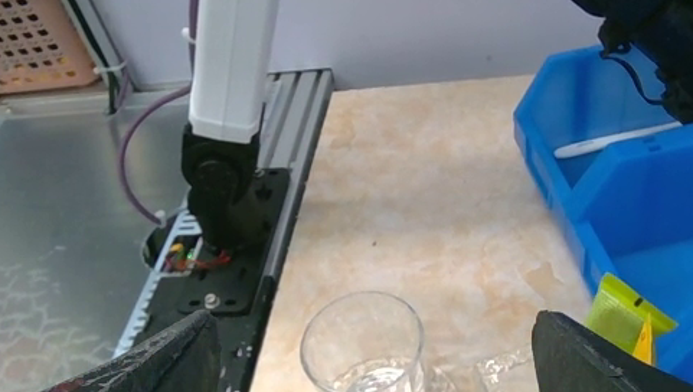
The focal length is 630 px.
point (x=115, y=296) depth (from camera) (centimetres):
61.7
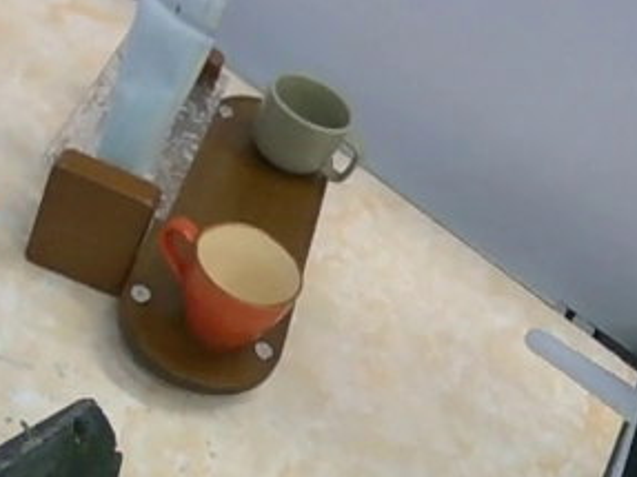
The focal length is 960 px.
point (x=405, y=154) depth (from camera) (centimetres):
87.8
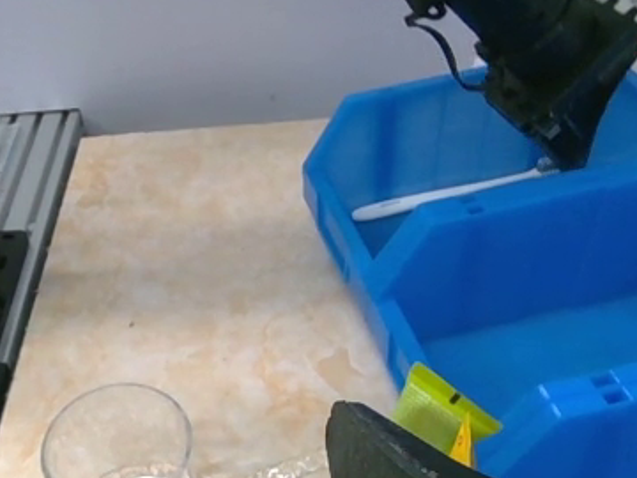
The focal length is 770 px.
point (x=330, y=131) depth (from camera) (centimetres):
61.2
